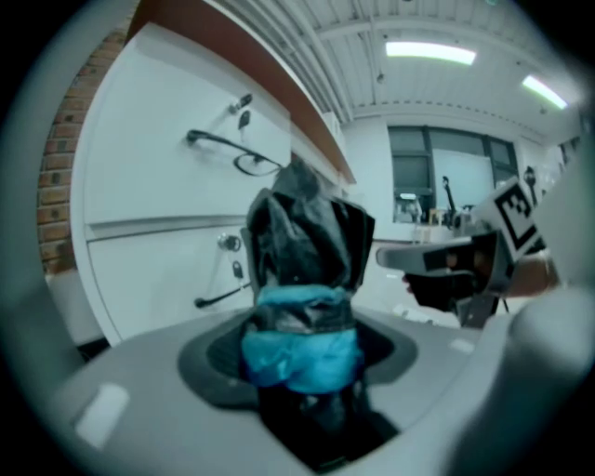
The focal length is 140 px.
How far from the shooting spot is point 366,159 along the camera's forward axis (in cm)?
238.7

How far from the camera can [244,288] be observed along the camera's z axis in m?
0.209

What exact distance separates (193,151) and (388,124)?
370.6 centimetres

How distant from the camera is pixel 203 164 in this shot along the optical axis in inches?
5.03

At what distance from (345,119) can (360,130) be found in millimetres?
388

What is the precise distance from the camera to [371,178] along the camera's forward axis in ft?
7.893

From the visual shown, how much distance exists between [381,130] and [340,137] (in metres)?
1.290

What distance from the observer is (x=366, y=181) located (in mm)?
2453

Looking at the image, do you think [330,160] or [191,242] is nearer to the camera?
[191,242]

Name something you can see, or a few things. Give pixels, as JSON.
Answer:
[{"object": "umbrella", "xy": [308, 259]}]

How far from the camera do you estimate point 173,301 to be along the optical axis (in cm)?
11.5

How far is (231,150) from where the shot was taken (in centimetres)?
15.5

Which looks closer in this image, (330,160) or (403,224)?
(330,160)

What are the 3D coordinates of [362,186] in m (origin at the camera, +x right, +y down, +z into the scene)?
(1.245, -1.026, 2.499)

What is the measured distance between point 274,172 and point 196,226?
16.4 cm

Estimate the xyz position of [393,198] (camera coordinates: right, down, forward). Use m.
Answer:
(1.873, -0.794, 2.383)

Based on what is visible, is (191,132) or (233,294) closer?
(191,132)

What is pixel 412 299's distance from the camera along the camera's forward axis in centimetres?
64.7
